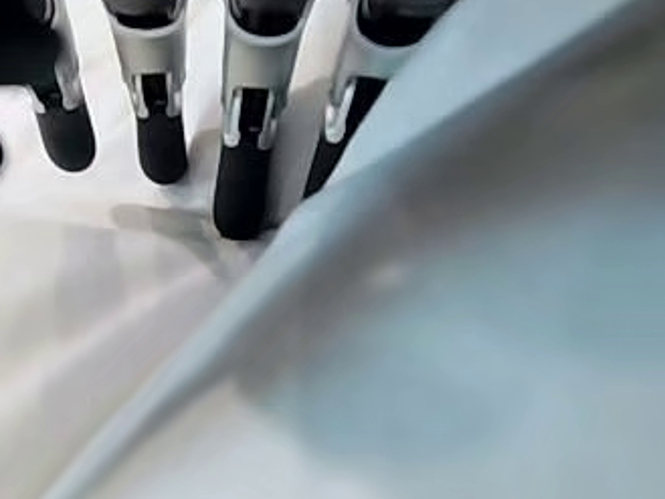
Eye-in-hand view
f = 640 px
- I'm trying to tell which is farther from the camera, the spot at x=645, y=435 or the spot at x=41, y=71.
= spot at x=645, y=435
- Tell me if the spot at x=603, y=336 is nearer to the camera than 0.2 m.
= Yes.
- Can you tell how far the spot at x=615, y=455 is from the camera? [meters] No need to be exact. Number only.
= 0.12
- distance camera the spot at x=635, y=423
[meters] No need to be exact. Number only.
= 0.12
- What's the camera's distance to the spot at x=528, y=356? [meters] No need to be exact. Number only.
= 0.12
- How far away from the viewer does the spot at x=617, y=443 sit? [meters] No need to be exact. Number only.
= 0.12
